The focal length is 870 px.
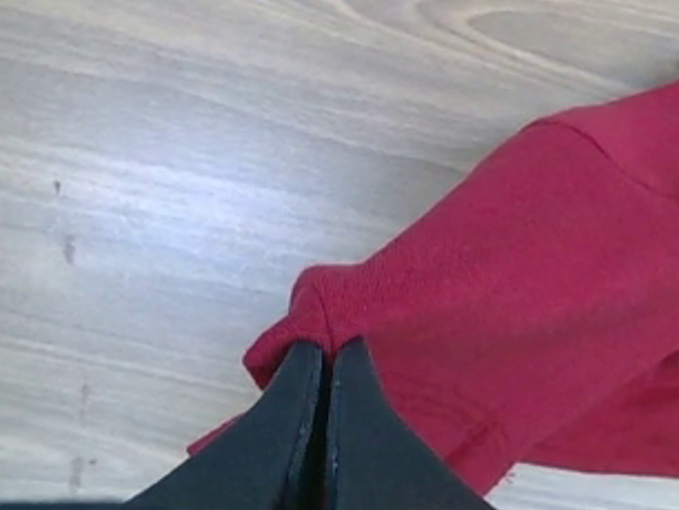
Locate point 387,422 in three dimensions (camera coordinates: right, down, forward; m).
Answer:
(0.006, 0.020, 0.102)

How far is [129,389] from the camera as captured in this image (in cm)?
35.2

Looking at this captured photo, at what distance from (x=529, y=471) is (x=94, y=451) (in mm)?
178

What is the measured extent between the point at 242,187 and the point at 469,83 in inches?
4.19

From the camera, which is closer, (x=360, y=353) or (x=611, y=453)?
(x=360, y=353)

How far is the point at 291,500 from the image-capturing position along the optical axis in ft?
0.275

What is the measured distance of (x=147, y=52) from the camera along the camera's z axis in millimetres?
362

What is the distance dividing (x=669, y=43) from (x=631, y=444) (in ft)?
0.577

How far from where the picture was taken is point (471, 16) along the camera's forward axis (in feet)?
1.223

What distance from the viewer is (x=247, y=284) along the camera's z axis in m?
0.358

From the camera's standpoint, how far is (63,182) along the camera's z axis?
1.167 ft

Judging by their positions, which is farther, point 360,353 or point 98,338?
point 98,338

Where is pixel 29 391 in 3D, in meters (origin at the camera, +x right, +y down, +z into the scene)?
(-0.123, 0.054, 0.350)

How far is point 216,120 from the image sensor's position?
362 millimetres

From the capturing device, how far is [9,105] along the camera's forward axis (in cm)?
35.6

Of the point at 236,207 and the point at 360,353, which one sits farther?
the point at 236,207

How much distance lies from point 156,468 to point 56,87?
160 millimetres

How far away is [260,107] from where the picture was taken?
0.363m

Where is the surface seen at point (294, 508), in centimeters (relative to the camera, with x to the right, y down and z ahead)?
(-0.4, 2.2, 7.7)

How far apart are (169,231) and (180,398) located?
68mm

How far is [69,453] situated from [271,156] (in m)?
0.145
